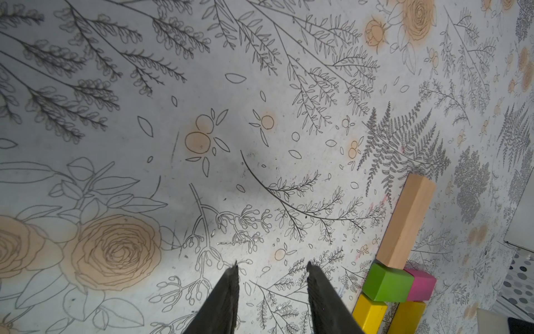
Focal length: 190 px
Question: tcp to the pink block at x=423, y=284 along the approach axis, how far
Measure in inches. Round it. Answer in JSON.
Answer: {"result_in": 3}

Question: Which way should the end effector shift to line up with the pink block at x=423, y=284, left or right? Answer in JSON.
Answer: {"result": "right"}

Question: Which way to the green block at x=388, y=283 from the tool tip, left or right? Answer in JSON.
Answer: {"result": "right"}

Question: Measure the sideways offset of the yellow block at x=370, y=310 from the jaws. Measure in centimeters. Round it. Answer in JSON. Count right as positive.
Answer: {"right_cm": 10}

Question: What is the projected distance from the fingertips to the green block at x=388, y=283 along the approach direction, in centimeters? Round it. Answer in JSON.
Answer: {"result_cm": 5}

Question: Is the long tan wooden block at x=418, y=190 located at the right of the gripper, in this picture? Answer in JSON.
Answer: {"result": true}

